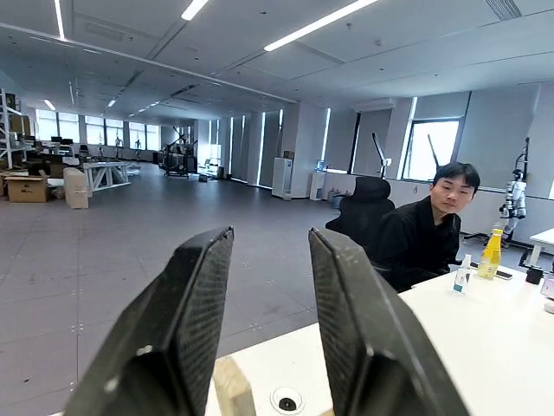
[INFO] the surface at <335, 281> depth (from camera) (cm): 7
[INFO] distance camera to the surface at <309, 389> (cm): 47
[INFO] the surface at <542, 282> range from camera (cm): 104
